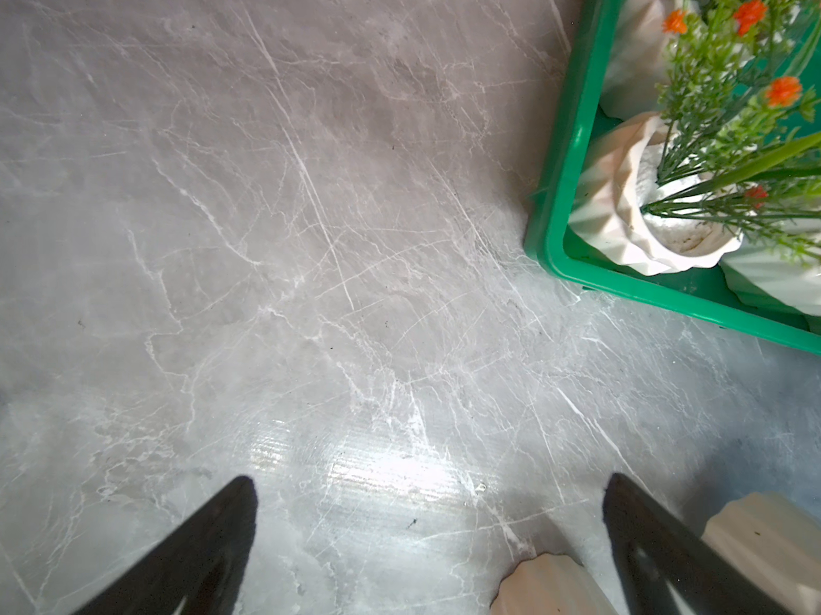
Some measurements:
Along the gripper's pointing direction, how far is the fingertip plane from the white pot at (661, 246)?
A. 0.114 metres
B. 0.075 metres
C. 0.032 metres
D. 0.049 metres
A

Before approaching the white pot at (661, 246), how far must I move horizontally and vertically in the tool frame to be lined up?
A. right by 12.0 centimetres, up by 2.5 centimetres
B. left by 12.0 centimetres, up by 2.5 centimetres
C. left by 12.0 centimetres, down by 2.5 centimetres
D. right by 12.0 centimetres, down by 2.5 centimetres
A

